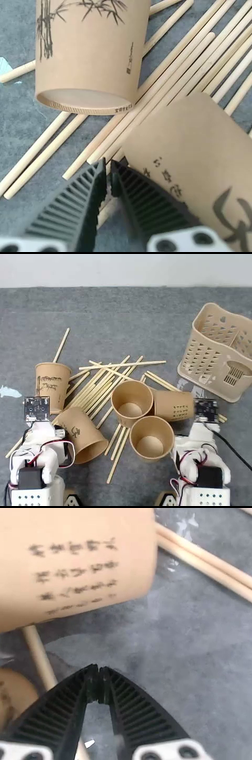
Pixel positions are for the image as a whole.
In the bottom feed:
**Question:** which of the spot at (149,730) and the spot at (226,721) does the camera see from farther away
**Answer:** I think the spot at (226,721).

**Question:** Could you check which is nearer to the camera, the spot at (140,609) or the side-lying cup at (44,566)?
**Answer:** Should be the side-lying cup at (44,566).

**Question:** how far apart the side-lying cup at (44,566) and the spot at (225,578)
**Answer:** Roughly 0.101m in a straight line.

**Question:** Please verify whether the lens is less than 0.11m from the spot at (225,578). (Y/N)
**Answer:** N

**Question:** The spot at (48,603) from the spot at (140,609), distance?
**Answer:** About 0.063m apart.

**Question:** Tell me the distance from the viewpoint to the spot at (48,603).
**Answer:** 0.088m, roughly.

